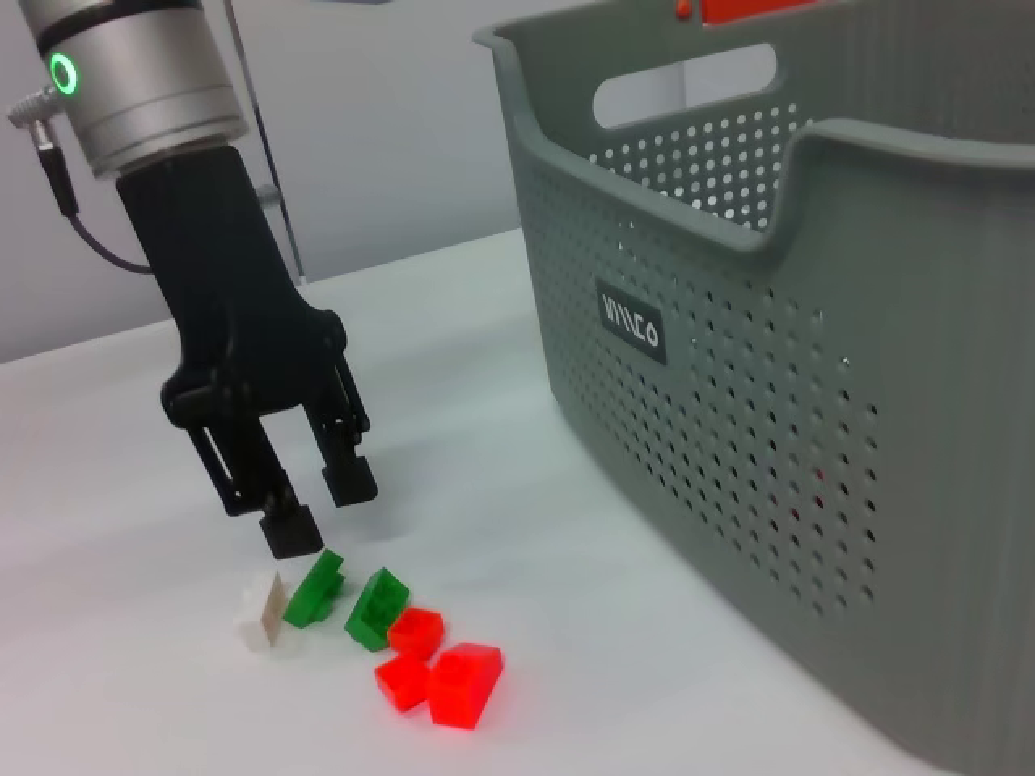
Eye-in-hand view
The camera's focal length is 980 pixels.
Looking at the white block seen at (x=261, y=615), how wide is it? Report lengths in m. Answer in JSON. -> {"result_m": 0.018}
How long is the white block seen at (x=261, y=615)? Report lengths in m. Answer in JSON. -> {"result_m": 0.036}
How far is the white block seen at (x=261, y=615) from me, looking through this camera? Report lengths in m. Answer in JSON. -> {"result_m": 0.399}
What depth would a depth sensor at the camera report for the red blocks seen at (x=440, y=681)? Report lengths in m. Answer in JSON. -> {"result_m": 0.352}
